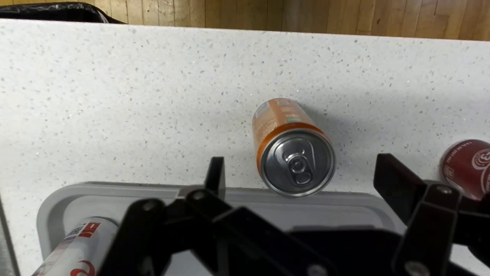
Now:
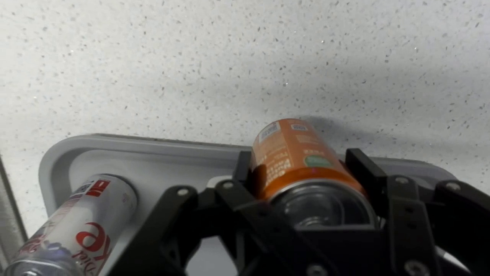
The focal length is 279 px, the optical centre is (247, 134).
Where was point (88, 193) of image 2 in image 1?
[80, 234]
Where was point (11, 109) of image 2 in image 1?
[15, 164]
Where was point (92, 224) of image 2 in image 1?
[83, 261]
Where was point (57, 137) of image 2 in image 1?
[55, 186]
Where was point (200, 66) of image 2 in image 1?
[176, 123]
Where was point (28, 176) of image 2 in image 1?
[26, 221]
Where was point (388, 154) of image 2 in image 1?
[338, 189]
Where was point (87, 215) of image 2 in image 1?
[79, 254]
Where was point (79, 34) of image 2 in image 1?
[77, 102]
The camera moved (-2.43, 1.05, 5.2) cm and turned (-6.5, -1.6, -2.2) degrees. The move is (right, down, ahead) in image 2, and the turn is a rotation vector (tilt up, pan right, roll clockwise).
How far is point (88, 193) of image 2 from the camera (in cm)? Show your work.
Same point in image 1: (80, 234)
Lens distortion: small
Without the rotation = (80, 234) rotated by (6.5, 1.6, 2.2) degrees = (93, 192)
Shift in x = 93 - 88 = 5 px, too small to triangulate
Depth ≈ 24.5 cm
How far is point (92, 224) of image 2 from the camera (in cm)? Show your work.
Same point in image 1: (83, 261)
Lens distortion: small
Without the rotation = (83, 261) rotated by (6.5, 1.6, 2.2) degrees = (96, 217)
Shift in y = 217 - 224 = -7 px, too small to triangulate
Depth ≈ 22.1 cm
